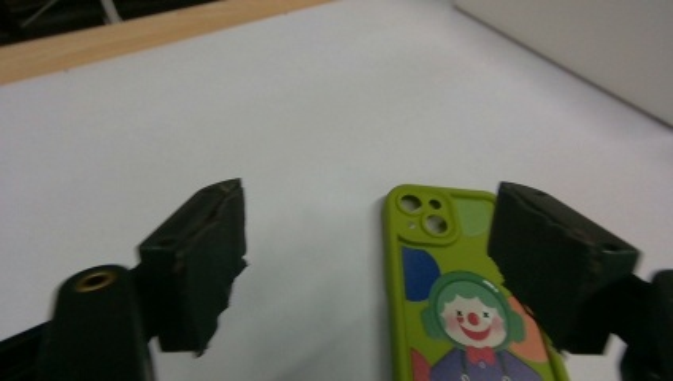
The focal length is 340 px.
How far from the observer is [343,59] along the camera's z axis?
0.300 m

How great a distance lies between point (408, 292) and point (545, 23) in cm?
30.0

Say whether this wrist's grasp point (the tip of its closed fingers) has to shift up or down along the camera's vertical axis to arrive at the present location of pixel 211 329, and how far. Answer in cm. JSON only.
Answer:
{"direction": "down", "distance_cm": 2.4}

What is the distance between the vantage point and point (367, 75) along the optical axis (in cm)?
28.8

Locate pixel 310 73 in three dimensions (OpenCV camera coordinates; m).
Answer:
(-0.020, -0.096, 0.283)

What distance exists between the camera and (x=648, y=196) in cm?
23.4

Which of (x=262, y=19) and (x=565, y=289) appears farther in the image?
(x=262, y=19)

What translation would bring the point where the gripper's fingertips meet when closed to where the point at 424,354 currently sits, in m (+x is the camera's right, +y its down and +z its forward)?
(0.028, 0.064, 0.035)

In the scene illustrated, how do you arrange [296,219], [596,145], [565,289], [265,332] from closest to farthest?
1. [565,289]
2. [265,332]
3. [296,219]
4. [596,145]

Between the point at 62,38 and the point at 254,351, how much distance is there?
1.109ft

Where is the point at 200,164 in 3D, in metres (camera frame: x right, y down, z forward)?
(-0.084, -0.016, 0.214)

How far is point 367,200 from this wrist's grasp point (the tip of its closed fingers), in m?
0.097

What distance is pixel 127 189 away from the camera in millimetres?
197

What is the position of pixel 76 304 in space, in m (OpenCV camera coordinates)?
(-0.044, 0.020, 0.059)

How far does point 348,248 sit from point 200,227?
12.3 centimetres

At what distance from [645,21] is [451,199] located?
225mm

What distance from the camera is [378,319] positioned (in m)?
0.166

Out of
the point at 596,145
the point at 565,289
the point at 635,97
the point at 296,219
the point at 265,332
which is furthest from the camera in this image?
the point at 635,97

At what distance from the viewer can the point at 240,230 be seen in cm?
9.3

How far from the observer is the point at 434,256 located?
0.584 feet

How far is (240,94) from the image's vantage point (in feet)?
0.849

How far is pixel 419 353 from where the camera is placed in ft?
0.486

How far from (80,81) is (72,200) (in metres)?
0.114

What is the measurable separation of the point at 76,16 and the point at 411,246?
72.15 inches

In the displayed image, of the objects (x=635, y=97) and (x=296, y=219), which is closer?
(x=296, y=219)

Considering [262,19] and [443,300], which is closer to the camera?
[443,300]

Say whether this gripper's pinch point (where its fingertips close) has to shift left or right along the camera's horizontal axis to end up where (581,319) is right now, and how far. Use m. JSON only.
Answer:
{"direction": "right", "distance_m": 0.040}
